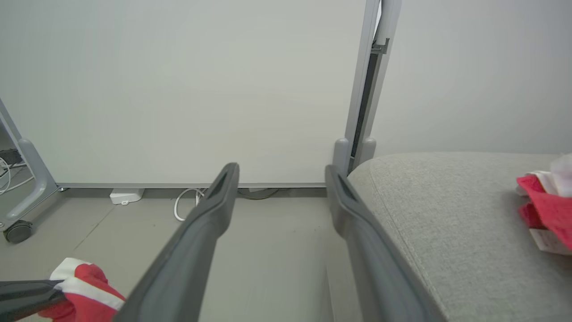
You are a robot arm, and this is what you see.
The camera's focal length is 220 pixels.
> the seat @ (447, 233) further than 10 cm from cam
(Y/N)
Y
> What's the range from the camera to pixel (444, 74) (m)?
That's 0.543 m.
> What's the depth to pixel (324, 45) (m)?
Maybe 0.509 m.
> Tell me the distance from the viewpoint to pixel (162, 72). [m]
Around 0.533 m.
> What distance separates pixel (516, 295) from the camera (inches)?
5.8 in from the camera.
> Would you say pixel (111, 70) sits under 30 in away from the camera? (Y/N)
Y
